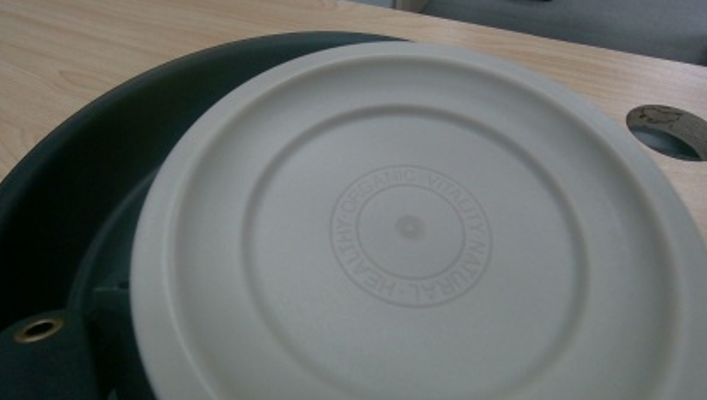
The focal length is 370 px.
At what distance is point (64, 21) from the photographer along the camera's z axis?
1.007 feet

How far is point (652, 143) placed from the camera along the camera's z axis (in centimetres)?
24.5

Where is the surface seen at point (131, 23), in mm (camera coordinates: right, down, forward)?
(-183, -146, 305)

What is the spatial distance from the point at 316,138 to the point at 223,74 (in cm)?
10.2

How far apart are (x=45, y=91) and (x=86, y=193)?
0.155 m

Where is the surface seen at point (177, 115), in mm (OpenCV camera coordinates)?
(-83, -40, 175)

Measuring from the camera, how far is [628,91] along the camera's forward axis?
0.239 m

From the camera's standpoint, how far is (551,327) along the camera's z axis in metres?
0.077

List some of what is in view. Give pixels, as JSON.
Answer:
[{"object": "lid", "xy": [421, 232]}]

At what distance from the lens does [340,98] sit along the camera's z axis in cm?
10.9

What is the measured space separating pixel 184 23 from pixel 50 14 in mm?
119

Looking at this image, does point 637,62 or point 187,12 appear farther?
point 187,12

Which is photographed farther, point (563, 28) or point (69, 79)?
point (563, 28)

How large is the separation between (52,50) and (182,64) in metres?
0.194

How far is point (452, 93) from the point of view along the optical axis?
113 mm

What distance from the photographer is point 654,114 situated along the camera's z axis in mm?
233

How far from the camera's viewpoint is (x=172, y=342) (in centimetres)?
6.2

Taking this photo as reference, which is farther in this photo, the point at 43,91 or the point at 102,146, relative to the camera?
the point at 43,91
